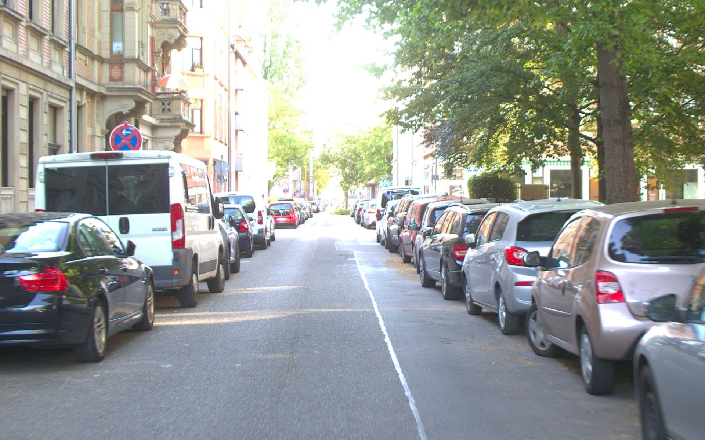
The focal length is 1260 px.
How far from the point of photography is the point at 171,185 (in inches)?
659

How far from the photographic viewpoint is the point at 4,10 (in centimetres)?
2403

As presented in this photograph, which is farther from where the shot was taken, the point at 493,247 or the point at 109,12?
the point at 109,12

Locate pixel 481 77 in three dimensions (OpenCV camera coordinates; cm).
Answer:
(370, -385, 3542)

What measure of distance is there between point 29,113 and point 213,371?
16289 millimetres

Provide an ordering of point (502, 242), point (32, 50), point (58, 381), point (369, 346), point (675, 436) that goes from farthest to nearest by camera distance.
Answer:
point (32, 50) → point (502, 242) → point (369, 346) → point (58, 381) → point (675, 436)

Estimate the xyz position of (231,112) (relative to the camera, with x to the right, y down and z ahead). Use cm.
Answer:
(-681, -591, 7224)

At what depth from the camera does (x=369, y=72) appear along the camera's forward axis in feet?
130

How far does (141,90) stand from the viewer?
34993 millimetres

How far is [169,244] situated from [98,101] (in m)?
17.4

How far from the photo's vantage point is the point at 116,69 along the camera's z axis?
116 feet

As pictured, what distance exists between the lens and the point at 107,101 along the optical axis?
34.5 m

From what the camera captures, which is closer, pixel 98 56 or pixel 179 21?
pixel 98 56

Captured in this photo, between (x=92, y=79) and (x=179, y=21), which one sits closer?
(x=92, y=79)

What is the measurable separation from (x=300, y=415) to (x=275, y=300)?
32.4ft

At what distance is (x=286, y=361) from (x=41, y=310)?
89.7 inches

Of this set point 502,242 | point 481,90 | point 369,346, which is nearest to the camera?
point 369,346

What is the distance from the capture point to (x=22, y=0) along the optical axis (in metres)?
25.8

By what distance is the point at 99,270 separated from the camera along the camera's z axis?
1124cm

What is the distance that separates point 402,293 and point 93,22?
16480mm

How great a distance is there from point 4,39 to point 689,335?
64.4 feet

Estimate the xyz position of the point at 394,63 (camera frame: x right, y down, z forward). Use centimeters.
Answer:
(144, -489, 4059)

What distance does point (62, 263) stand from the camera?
11233 mm
